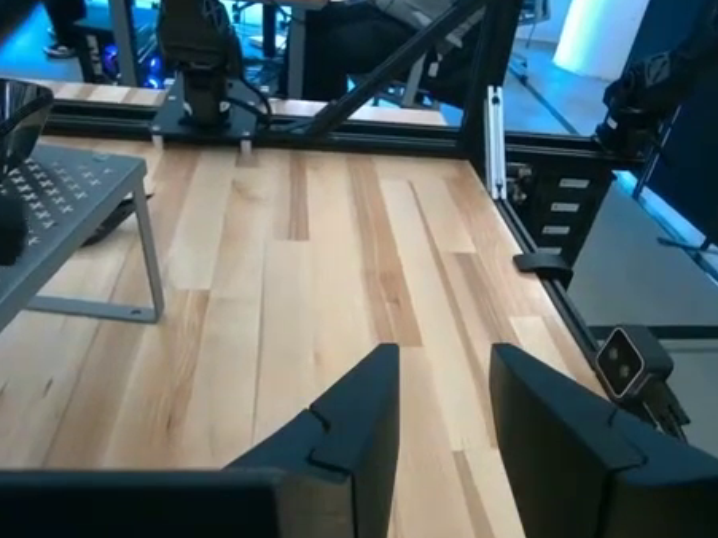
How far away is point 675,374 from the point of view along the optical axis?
1.600 meters

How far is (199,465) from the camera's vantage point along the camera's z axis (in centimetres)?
32.6

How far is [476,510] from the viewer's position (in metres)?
0.315

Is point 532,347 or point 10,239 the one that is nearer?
point 10,239

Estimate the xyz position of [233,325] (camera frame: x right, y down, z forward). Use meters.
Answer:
(-0.101, 0.046, 0.428)

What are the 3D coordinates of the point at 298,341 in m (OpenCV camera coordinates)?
(-0.048, 0.059, 0.420)

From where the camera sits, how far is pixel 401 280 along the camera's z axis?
496 millimetres

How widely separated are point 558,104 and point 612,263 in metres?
1.607

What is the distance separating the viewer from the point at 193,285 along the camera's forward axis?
18.25 inches

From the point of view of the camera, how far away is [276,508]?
35 millimetres

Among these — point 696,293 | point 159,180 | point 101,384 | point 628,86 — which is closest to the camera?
point 101,384

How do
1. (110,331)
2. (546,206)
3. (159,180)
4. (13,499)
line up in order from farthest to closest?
(546,206)
(159,180)
(110,331)
(13,499)

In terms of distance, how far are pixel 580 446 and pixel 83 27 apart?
2.814 meters

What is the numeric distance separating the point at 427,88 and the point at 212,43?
179.1 centimetres

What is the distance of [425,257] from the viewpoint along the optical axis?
1.748 ft

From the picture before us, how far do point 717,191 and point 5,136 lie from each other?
2.622 meters

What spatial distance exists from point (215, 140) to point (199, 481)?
0.690m

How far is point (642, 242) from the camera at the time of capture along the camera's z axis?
2277mm

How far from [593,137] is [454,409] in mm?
592

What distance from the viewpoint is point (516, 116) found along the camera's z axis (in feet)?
10.443

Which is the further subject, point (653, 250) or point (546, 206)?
point (653, 250)

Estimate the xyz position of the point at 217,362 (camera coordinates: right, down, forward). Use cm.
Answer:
(-10.5, 7.0, 39.5)

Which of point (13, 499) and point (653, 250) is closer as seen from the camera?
point (13, 499)
